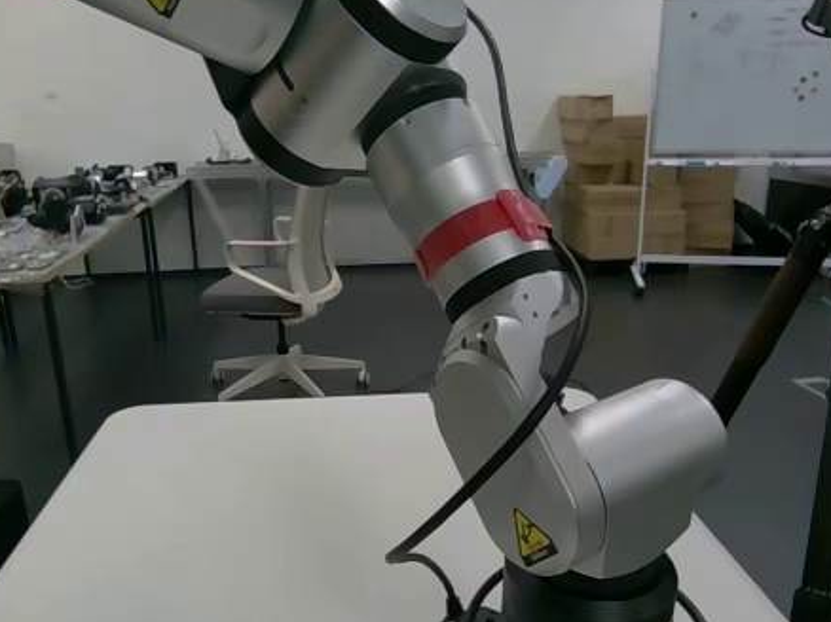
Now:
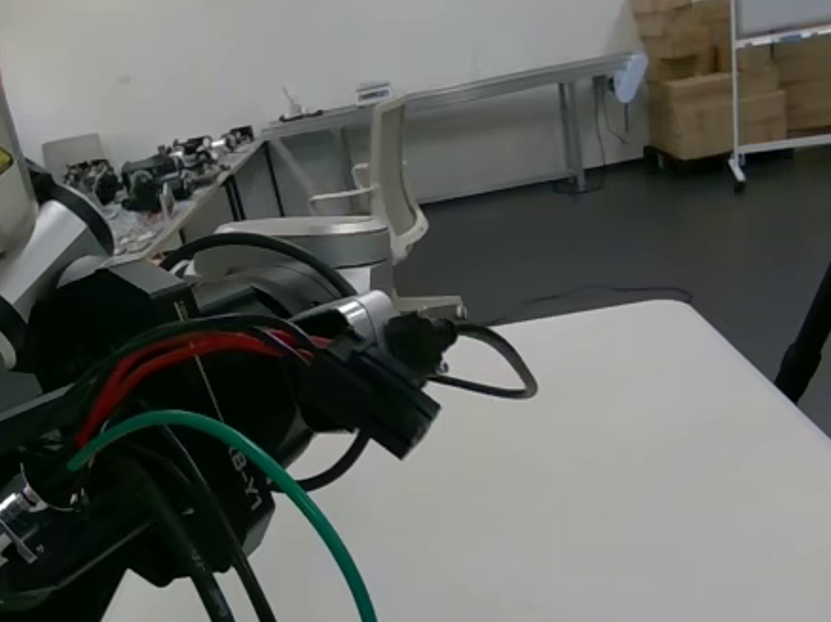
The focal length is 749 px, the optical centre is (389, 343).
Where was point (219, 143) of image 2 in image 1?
[140, 174]
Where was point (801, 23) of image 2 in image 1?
[706, 152]
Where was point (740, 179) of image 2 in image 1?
[640, 285]
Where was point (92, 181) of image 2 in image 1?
out of view
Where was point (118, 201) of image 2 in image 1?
[24, 216]
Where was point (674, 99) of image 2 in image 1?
[588, 202]
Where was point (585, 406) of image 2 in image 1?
hidden
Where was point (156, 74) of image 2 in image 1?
[85, 96]
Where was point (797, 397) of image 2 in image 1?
hidden
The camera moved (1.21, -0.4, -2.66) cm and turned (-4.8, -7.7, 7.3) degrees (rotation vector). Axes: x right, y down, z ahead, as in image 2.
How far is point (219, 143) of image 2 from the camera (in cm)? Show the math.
Match in image 1: (140, 174)
Lens distortion: small
Without the rotation = (140, 174) rotated by (4.8, 7.7, -7.3) degrees = (221, 141)
Disparity in x = 221 - 219 = 2 px, too small to triangulate
Depth ~ 436.7 cm
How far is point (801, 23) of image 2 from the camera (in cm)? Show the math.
Match in image 1: (706, 152)
Lens distortion: small
Without the rotation = (706, 152) rotated by (4.8, 7.7, -7.3) degrees = (809, 18)
Disparity in x = 809 - 801 = 8 px, too small to triangulate
Depth ~ 406.0 cm
